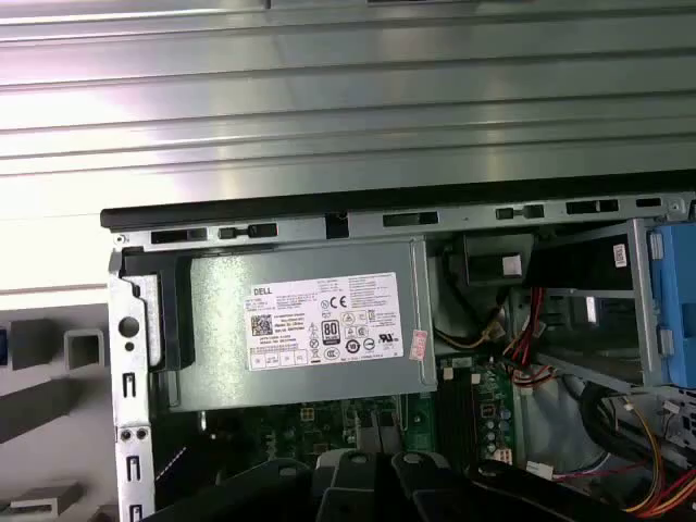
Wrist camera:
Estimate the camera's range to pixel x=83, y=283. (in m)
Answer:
0.368
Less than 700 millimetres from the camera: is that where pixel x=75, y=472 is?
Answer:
Yes.
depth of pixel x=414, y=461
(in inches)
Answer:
4.2
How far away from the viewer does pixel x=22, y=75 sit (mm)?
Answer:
374
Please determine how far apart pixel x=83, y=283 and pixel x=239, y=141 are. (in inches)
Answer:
7.2
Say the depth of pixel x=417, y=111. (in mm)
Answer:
382
